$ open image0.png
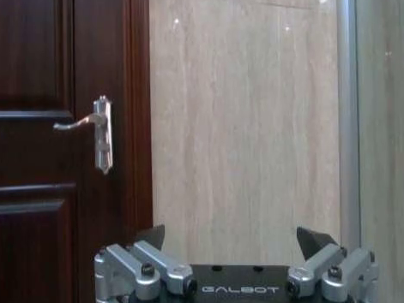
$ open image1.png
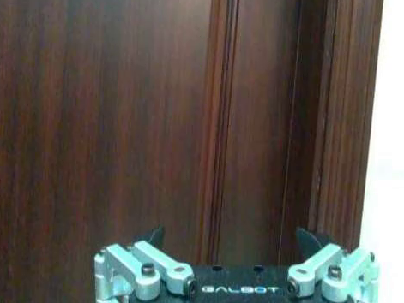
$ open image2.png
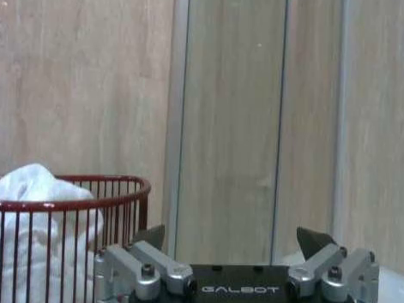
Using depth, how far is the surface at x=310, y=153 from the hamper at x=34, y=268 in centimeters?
Approximately 91.3 centimeters.
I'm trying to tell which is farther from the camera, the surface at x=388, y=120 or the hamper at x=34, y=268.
The surface at x=388, y=120.
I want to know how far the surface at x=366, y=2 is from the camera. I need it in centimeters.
Approximately 115.5 centimeters.
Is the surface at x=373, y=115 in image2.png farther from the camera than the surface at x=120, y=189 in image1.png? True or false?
True.
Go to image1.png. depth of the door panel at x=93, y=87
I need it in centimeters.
Approximately 46.3 centimeters.
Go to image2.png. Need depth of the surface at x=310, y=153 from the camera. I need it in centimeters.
Approximately 104.2 centimeters.
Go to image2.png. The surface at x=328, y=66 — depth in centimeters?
Approximately 107.3 centimeters.
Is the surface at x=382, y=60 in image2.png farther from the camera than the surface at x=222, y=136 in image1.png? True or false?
True.
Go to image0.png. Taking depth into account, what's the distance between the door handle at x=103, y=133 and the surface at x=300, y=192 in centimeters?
Approximately 48.0 centimeters.
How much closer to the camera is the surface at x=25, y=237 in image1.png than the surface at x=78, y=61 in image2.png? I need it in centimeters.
15.0 centimeters.
